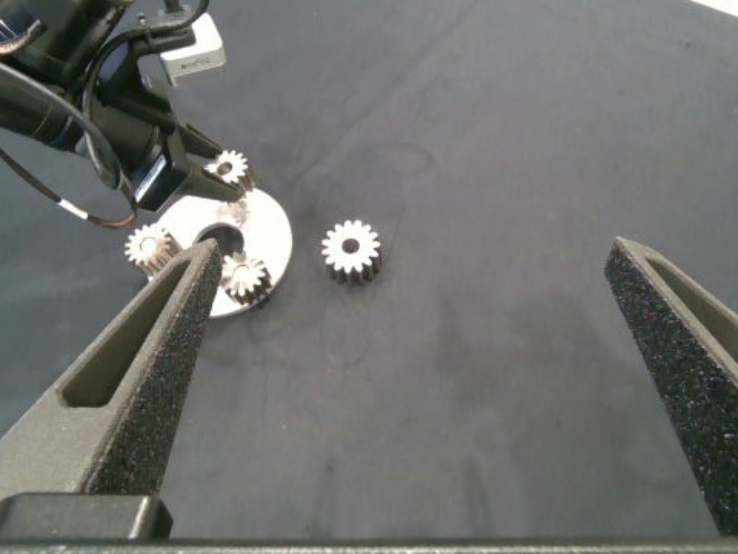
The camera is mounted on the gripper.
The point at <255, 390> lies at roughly 0.419 meters from the camera.
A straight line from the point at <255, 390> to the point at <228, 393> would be 0.024 meters long.
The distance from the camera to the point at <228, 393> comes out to 0.420 meters.
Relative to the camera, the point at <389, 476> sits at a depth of 0.383 meters.
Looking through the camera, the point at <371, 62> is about 0.569 meters away.
